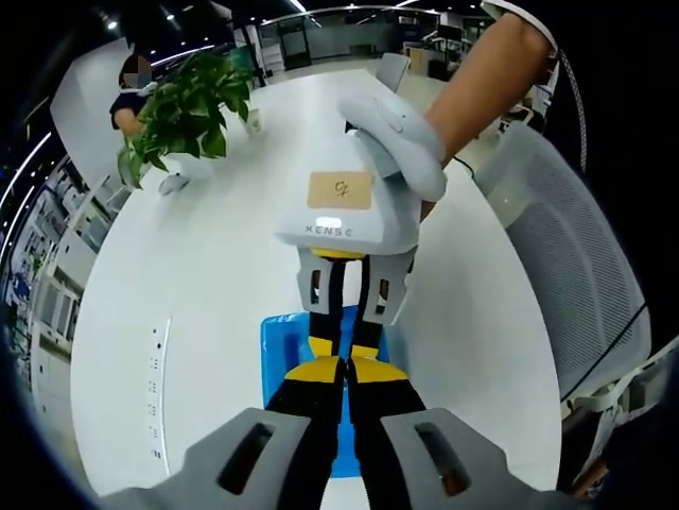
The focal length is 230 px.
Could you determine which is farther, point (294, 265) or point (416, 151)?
point (294, 265)

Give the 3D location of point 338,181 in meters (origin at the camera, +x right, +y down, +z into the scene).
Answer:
(-0.002, -0.030, 0.086)

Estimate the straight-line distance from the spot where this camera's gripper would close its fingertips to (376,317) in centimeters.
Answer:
5.0

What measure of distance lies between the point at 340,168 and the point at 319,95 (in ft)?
3.23

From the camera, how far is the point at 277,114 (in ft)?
2.33

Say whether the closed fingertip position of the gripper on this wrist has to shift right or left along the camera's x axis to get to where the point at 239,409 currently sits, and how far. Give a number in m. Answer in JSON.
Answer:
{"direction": "left", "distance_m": 0.131}

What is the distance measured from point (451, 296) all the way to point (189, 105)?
0.56m

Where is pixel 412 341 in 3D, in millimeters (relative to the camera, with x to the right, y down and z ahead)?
(78, 98, 236)

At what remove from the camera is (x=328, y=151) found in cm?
8.9

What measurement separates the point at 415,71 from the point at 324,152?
572.8 cm

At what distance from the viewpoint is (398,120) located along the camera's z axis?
0.07 metres

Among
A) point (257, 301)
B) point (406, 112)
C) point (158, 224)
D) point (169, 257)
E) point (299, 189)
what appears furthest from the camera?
point (158, 224)

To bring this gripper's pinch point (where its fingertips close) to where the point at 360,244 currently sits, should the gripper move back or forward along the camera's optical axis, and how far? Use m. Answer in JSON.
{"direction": "back", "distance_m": 0.027}

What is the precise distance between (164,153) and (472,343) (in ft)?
2.17

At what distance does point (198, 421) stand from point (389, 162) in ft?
1.15

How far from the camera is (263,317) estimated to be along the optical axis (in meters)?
0.27

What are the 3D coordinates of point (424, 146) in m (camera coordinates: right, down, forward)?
(0.031, -0.042, 0.074)

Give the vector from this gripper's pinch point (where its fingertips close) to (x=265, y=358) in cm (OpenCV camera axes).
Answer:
(-8.0, 4.1, 7.8)

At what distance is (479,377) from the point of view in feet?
0.65

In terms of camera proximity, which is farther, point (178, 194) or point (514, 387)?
point (178, 194)

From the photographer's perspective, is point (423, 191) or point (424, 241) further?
point (424, 241)

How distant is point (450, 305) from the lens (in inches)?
9.97

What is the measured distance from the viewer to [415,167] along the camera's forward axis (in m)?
0.08

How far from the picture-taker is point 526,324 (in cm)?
21.7

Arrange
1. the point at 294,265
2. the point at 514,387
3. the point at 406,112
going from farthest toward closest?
the point at 294,265, the point at 514,387, the point at 406,112

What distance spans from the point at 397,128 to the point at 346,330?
217 mm

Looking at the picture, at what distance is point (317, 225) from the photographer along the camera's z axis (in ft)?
0.29
